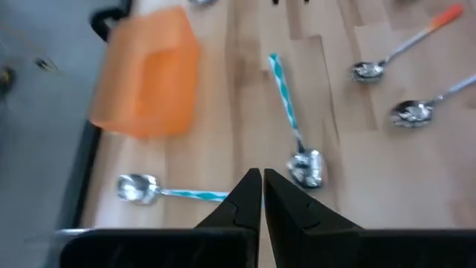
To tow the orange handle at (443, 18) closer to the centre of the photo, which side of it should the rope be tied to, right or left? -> left
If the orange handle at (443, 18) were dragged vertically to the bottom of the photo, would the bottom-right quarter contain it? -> yes
